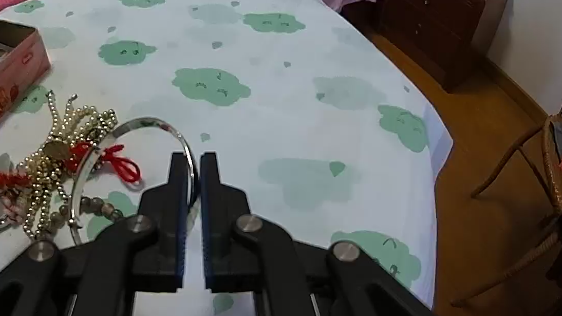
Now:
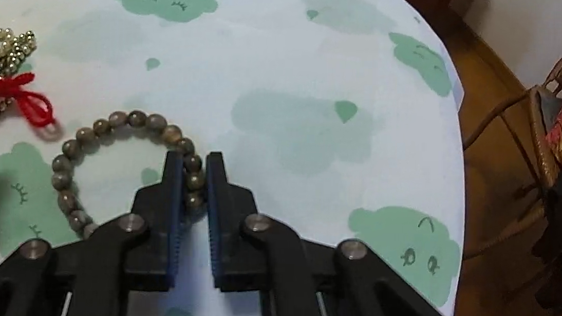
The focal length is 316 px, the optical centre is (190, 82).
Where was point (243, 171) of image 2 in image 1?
[265, 209]
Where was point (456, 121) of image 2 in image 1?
[429, 169]
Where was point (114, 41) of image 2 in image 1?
[177, 120]
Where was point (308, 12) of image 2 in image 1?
[317, 94]
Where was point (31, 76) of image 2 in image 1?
[121, 147]
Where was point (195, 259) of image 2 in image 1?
hidden
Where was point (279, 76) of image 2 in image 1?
[292, 145]
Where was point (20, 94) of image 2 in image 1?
[115, 159]
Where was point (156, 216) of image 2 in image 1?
on the gripper
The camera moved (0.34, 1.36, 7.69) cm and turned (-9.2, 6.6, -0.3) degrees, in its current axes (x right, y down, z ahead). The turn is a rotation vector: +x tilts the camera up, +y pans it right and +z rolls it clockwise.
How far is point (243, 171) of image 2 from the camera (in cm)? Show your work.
Match in image 1: (265, 209)
Lens distortion: too large to triangulate
Depth: about 12.3 cm
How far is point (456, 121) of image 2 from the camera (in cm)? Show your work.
Match in image 1: (429, 169)
Lens distortion: too large to triangulate
Depth: about 13.2 cm
